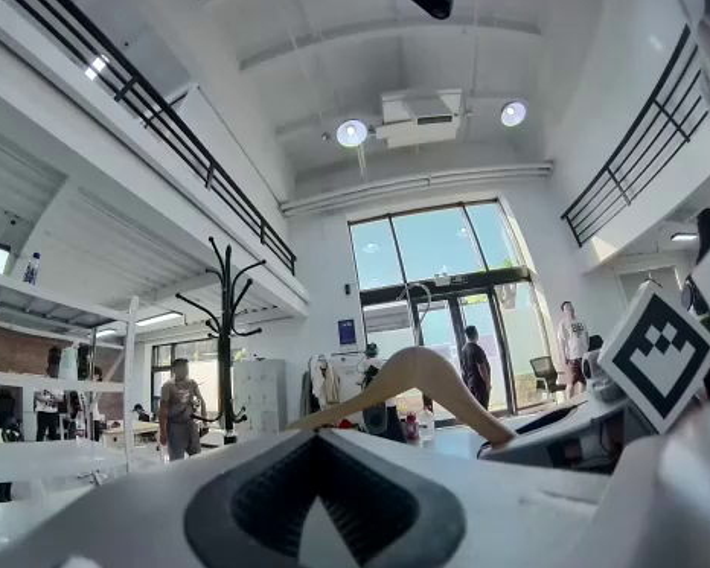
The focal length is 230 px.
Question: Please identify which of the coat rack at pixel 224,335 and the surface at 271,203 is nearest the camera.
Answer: The coat rack at pixel 224,335 is nearer the lens.

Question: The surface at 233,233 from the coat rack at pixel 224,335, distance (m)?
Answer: It comes to 1.63 m.

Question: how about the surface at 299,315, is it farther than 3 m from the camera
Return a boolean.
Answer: True

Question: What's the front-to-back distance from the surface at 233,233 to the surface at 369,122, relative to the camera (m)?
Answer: I'd say 1.91 m.

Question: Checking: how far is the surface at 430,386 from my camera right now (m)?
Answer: 0.23 m.

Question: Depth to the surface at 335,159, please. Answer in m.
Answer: I'd estimate 4.76 m.

